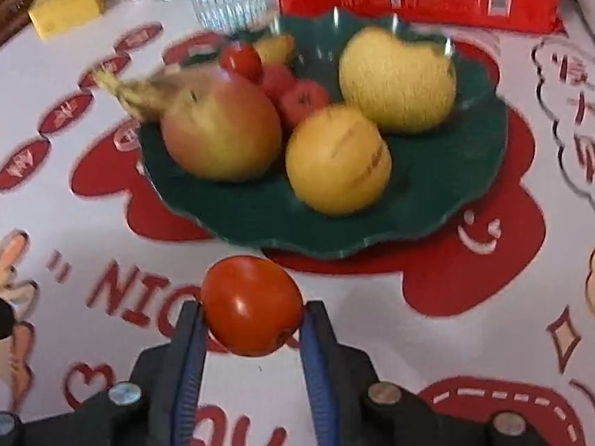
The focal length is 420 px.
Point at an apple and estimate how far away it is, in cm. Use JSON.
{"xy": [221, 128], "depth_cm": 21.4}
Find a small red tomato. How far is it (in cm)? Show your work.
Position in the image: (252, 302)
Opposite edges: (215, 337), (283, 269)
Size in the image = √((283 - 215)² + (337 - 269)²) = 96 px
True size ≈ 2.6 cm
Depth = focal length · true size / size in the image = 420 · 2.6 / 96 = 11.4 cm
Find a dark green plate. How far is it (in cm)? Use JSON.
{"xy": [444, 168], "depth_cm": 22.1}
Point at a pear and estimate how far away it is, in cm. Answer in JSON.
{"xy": [402, 84], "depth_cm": 21.5}
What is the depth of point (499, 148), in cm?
20.6
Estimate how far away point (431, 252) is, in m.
0.20
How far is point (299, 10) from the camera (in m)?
0.38
